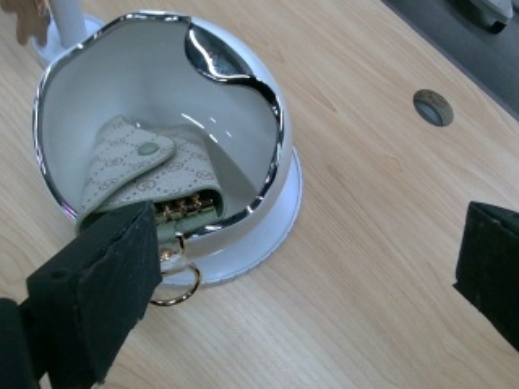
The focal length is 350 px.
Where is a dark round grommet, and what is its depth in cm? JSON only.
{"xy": [432, 106], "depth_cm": 37.8}
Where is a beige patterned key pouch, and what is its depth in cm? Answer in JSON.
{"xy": [128, 166], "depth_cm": 16.9}
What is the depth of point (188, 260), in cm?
17.0
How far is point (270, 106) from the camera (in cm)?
17.7
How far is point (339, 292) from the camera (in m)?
0.263
